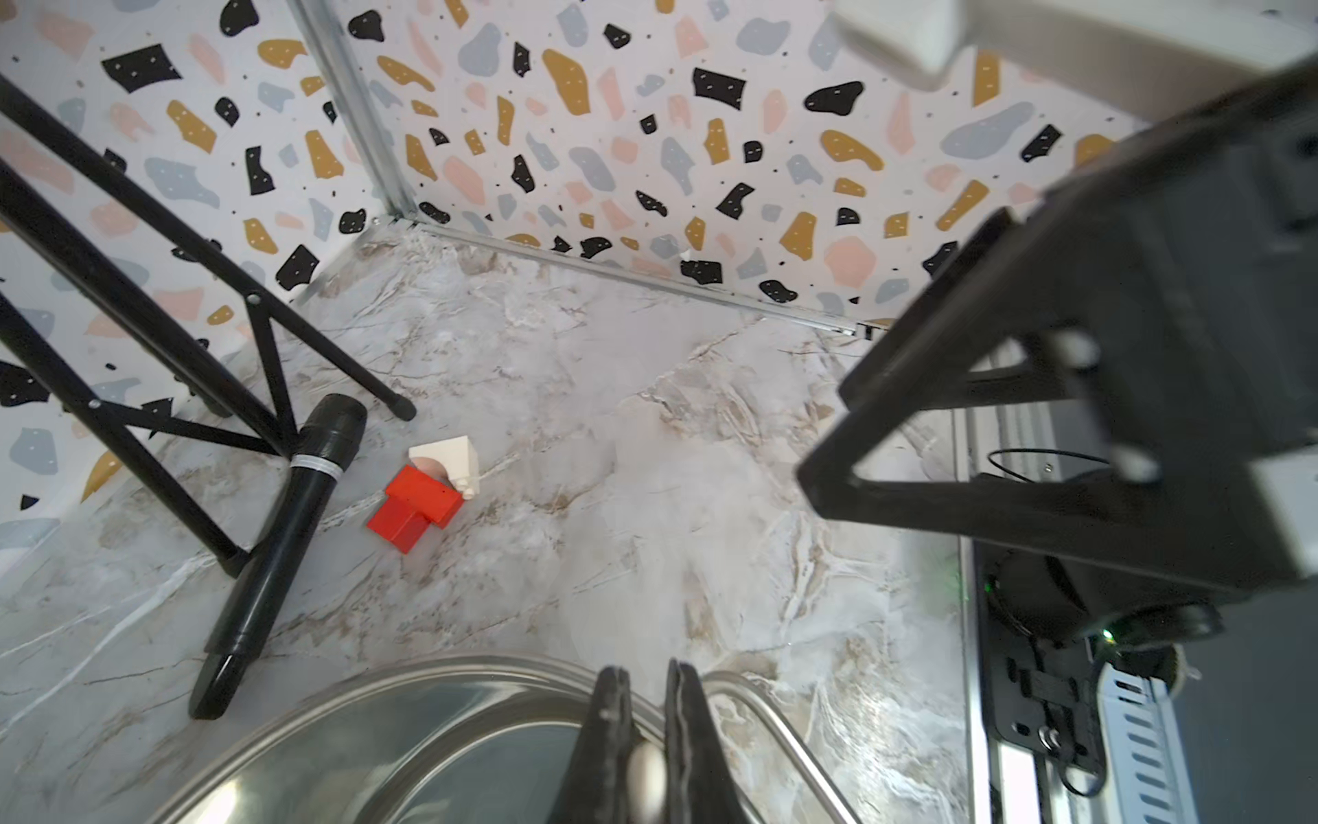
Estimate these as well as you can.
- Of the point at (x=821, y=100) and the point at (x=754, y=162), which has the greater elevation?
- The point at (x=821, y=100).
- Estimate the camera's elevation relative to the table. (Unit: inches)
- 14.5 in.
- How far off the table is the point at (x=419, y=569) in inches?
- 0.0 in.
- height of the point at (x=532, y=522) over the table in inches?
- 0.0 in.
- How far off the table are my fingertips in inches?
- 10.3 in.
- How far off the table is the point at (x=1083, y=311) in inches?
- 12.5 in.
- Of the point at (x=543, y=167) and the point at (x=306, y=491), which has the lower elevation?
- The point at (x=306, y=491).
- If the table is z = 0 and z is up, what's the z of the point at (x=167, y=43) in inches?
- 7.9 in.
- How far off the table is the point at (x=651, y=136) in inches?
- 4.6 in.
